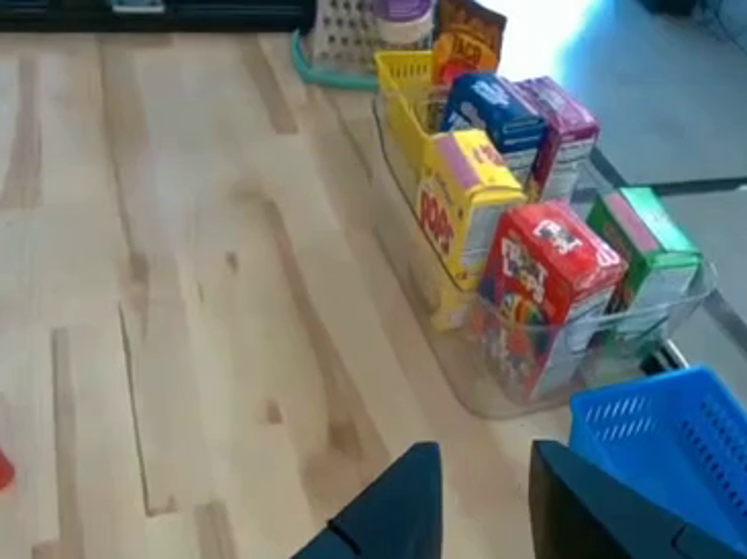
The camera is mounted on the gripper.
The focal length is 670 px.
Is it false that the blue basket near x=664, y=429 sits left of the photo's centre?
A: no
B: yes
B
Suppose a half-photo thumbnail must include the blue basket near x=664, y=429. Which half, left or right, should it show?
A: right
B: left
A
